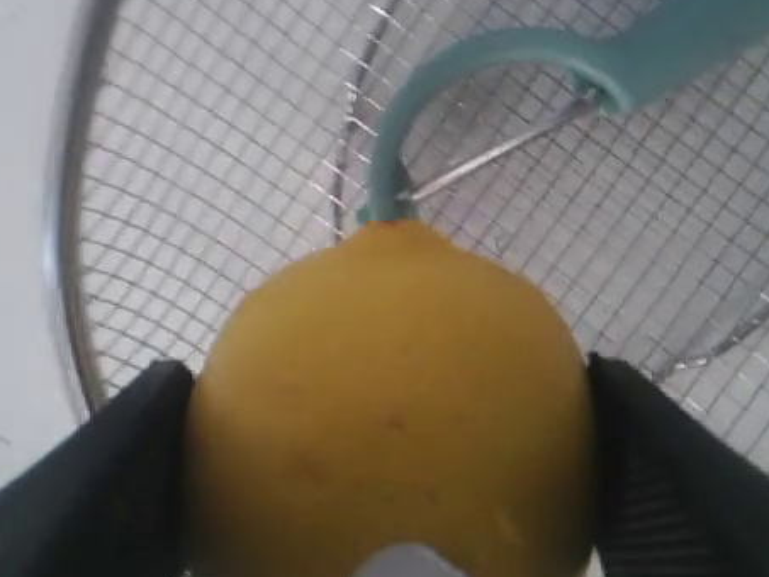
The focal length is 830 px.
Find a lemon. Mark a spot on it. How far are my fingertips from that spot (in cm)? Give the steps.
Where the fingertips would meet: pixel (388, 419), depth ≈ 12.0 cm
Lemon: pixel (392, 396), depth ≈ 8.8 cm
Ahead = object depth - fingertip depth = 8.8 - 12.0 = -3.2 cm
Right of the fingertips ≈ 0.0 cm
Down from the fingertips ≈ -1.1 cm
Total distance = √(ahead² + right² + down²) = √((-3.2)² + 0.0² + (-1.1)²) = 3.4 cm
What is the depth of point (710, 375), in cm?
21.1
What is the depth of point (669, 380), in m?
0.21
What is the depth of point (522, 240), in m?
0.21
